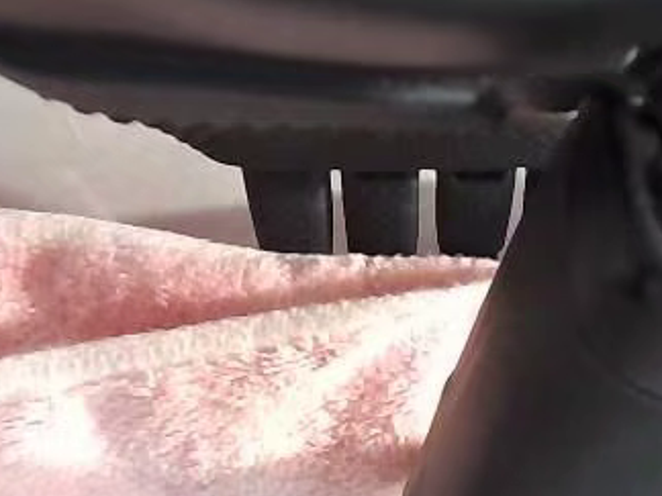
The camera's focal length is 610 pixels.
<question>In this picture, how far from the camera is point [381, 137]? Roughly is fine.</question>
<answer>8 cm</answer>
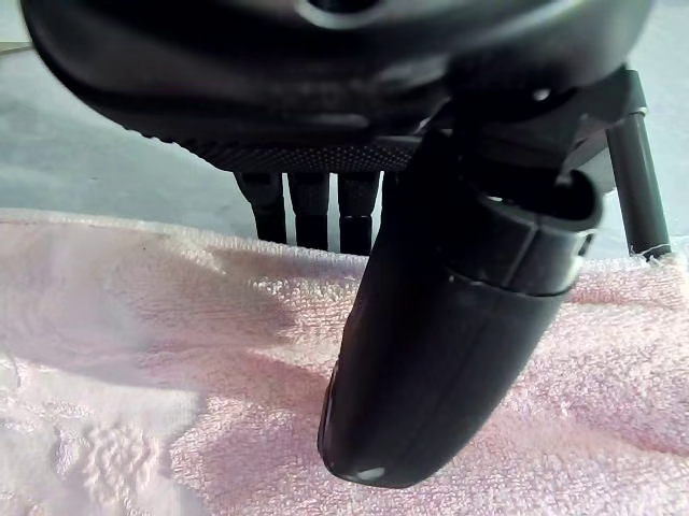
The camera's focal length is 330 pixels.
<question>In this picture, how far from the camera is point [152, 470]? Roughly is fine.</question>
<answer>11 cm</answer>
